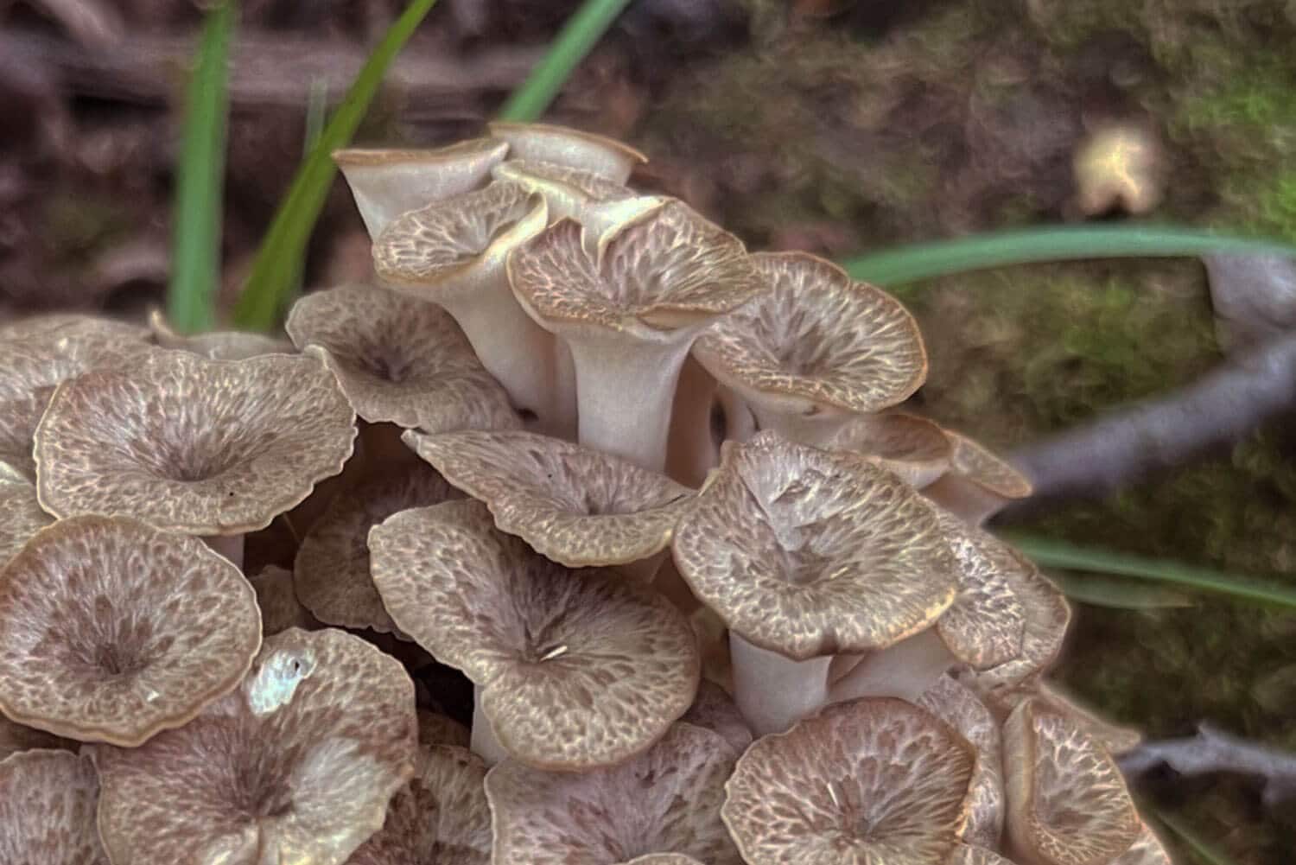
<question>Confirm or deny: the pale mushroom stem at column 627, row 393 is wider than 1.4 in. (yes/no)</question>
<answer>no</answer>
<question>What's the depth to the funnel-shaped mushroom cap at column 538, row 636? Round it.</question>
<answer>The depth is 27 cm.</answer>
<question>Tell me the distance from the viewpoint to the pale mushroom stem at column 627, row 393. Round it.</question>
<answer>Roughly 28 cm from the viewpoint.</answer>
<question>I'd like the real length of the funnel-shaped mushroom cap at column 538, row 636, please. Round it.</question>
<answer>Somewhere around 5 cm.</answer>
